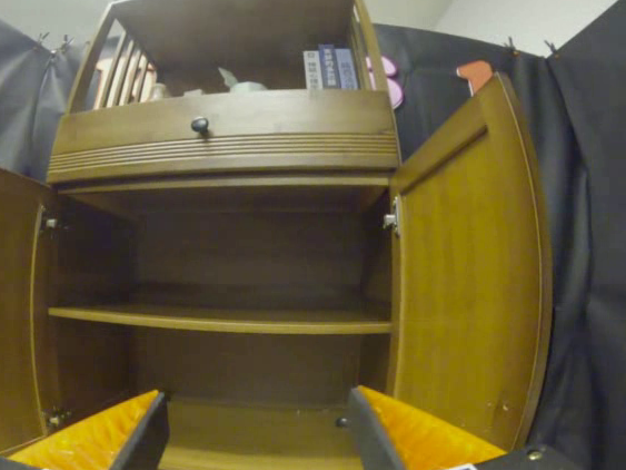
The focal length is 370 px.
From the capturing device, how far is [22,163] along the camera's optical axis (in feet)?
2.434

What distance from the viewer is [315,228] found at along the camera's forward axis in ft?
2.675

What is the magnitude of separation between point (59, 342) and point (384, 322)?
0.543 metres

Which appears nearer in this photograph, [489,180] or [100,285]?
[489,180]

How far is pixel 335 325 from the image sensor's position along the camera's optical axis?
1.622 ft

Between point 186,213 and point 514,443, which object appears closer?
point 514,443

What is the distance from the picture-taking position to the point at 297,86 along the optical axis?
930 millimetres

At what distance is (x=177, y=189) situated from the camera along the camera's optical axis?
1.650 feet

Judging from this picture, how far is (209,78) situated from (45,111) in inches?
21.54

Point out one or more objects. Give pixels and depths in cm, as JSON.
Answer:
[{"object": "wooden shoe cabinet", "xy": [226, 145], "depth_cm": 48.7}, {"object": "bare shelf", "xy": [220, 321], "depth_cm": 49.2}]

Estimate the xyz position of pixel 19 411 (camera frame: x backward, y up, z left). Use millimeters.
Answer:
(-342, -311, 437)

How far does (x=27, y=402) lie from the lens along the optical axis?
36.4cm

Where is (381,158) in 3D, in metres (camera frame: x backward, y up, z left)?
(-0.489, 0.121, -0.100)

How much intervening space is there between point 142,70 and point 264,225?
2.139 ft

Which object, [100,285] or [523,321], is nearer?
[523,321]

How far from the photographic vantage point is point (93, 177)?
0.465m

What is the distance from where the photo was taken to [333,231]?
81.5 centimetres

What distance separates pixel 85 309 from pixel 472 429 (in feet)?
1.917
